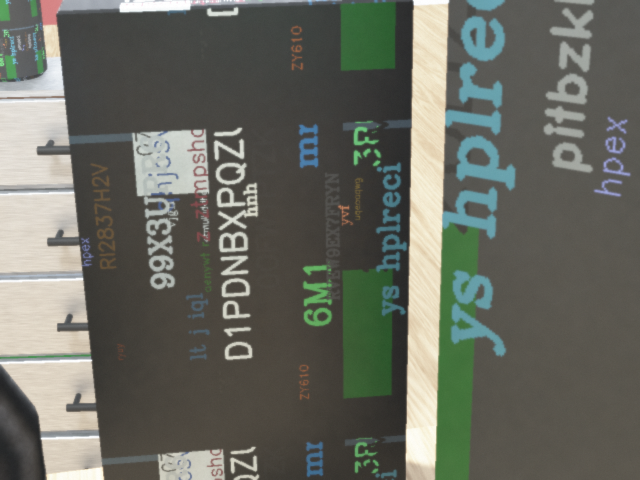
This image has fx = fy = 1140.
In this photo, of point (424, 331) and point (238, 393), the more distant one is point (424, 331).
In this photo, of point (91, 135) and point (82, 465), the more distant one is point (82, 465).
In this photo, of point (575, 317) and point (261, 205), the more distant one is point (261, 205).
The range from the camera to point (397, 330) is 35.0 cm.
